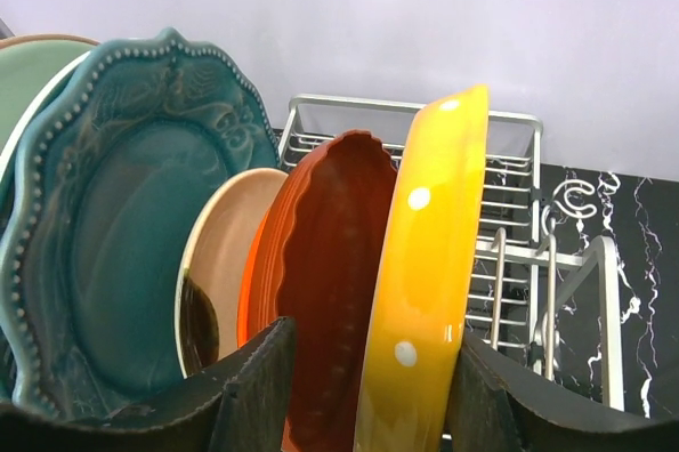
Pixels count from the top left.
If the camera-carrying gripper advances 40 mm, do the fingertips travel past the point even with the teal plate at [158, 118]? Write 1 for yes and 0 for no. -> 0
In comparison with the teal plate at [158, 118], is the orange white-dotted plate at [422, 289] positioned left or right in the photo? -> right
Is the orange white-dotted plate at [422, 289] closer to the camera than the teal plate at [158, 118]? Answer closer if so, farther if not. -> closer
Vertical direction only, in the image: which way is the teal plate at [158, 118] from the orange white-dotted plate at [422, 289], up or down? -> up
